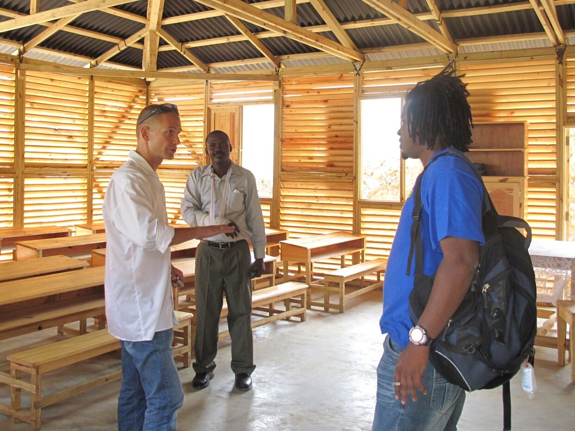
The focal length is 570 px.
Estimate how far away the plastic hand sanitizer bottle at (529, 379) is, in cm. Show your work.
Endpoints: (526, 360), (530, 398)
True span ≈ 13.2 cm
Apparent span = √((530 - 526)² + (398 - 360)²) = 38 px
Depth = focal length · true span / apparent span = 570 · 13.2 / 38 = 198.0 cm
